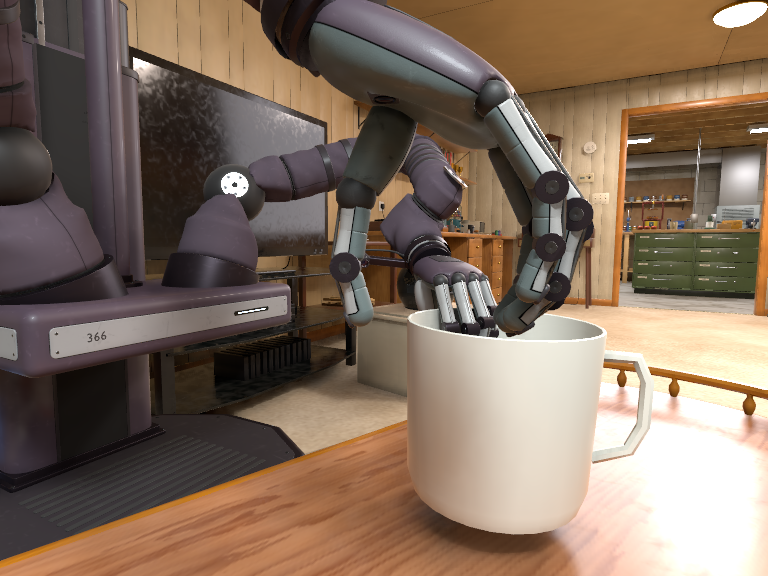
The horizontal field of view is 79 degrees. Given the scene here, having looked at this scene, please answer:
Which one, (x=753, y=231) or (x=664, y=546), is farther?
(x=753, y=231)

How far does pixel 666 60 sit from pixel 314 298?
158.25 inches

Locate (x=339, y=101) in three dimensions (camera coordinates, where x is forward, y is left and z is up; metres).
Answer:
(3.300, 0.316, 1.324)

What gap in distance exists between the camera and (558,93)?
5.18m

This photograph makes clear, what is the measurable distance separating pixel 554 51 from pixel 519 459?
15.262 feet

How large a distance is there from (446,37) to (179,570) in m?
0.46

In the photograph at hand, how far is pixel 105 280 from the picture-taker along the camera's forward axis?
628 millimetres

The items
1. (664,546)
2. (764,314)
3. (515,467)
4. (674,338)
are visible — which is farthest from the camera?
(764,314)

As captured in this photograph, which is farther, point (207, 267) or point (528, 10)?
point (528, 10)

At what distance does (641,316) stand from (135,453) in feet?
14.89

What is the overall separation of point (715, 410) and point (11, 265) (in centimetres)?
107.9

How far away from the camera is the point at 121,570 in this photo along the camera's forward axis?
405 mm

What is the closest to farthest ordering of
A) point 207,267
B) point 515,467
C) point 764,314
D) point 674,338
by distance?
1. point 515,467
2. point 207,267
3. point 674,338
4. point 764,314

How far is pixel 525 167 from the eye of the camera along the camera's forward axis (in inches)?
7.61

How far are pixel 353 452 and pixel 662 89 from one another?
545.1cm

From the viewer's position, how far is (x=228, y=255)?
0.83 metres

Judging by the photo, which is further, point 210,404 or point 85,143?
point 210,404

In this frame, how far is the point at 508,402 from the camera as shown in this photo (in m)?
0.38

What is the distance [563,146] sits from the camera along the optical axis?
204.64 inches

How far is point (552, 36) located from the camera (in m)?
3.89

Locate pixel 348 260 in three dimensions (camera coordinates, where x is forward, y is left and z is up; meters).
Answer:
(0.252, 0.019, 0.015)

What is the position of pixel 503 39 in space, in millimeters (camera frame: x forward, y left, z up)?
(3948, -1015, 2110)

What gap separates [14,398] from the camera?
0.76 m
